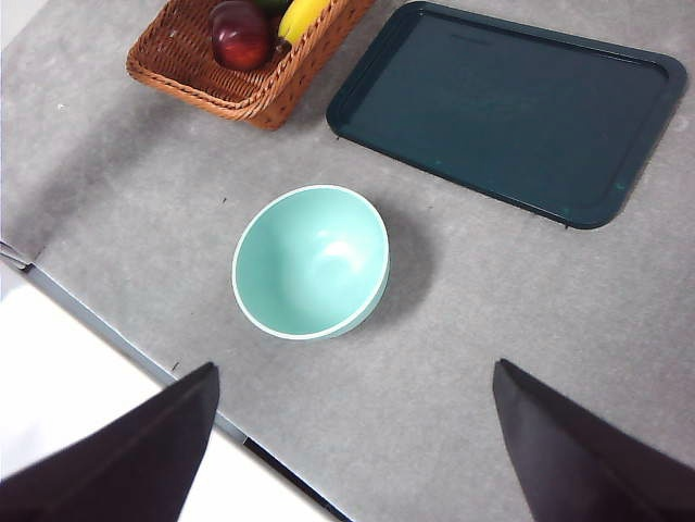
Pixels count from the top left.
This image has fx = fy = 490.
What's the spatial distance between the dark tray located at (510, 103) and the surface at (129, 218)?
About 375 mm.
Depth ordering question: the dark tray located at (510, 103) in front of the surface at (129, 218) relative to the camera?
Yes.
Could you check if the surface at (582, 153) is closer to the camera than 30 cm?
No.
